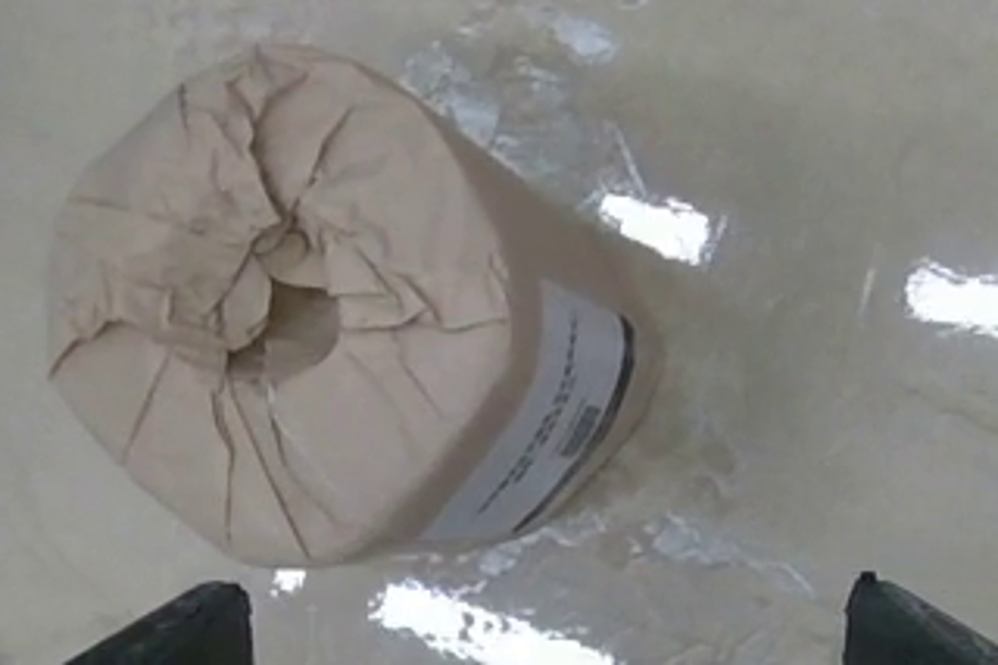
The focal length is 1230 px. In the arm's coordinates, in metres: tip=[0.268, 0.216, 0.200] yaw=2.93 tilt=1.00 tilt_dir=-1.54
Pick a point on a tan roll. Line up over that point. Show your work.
Tan roll: at (338, 338)
Where the gripper would land: (802, 576)
Error right in the picture: about -0.070 m
Error up in the picture: about 0.048 m
Picture right, in the arm's axes = (cos(yaw), sin(yaw)) = (cos(2.93), sin(2.93)) = (-0.978, 0.210)
Picture up, in the arm's axes = (-sin(yaw), cos(yaw)) = (-0.210, -0.978)
Move = error right * picture right + error up * picture up = -0.070 * (-0.978, 0.210) + 0.048 * (-0.210, -0.978) = (0.058, -0.062) m
New position = tip + move = (0.268, 0.216) + (0.058, -0.062) = (0.326, 0.154) m
Length of the move = sqrt(0.058^2 + (-0.062)^2) = 0.085 m
Lined up before moving (within 0.02 m)? 0.085 >= 0.02, so no
